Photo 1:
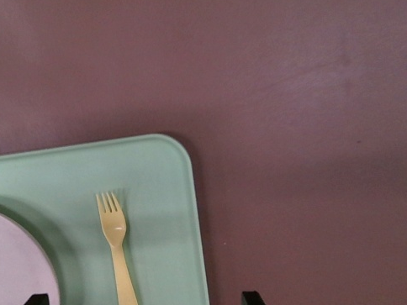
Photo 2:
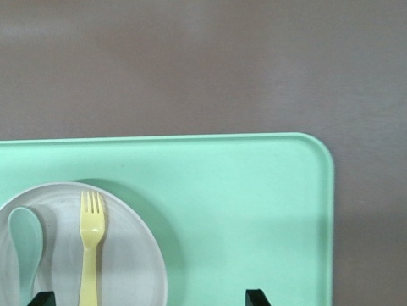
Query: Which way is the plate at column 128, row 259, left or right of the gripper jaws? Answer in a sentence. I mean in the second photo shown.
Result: Relative to my fingers, the plate at column 128, row 259 is on my left.
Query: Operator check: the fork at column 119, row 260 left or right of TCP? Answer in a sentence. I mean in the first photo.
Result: With respect to the fingers, the fork at column 119, row 260 is located on the left.
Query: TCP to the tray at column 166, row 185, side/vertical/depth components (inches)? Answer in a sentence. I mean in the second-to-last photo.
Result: In the end effector's own frame, reaching the tray at column 166, row 185 takes a move of 0.5 inches right, 1.4 inches up and 6.4 inches forward.
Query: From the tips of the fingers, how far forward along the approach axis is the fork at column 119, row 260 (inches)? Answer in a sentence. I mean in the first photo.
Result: The axial distance from the jaws to the fork at column 119, row 260 is 6.8 inches.
